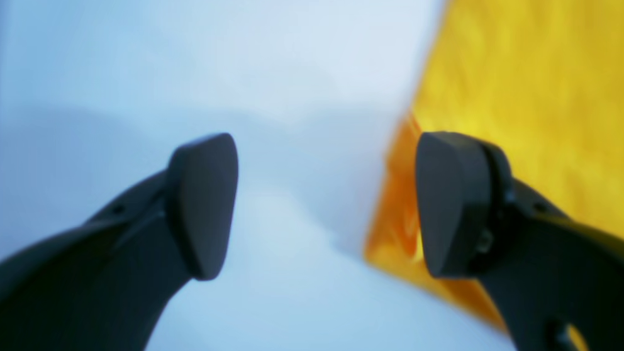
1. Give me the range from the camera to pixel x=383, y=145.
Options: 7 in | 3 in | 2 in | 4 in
7 in
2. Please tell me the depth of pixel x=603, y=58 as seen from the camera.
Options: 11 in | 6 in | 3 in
6 in
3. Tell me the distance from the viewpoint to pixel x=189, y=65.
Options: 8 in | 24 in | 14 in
8 in
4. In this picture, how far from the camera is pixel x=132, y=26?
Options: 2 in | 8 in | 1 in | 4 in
8 in
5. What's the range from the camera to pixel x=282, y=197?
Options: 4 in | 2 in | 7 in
7 in
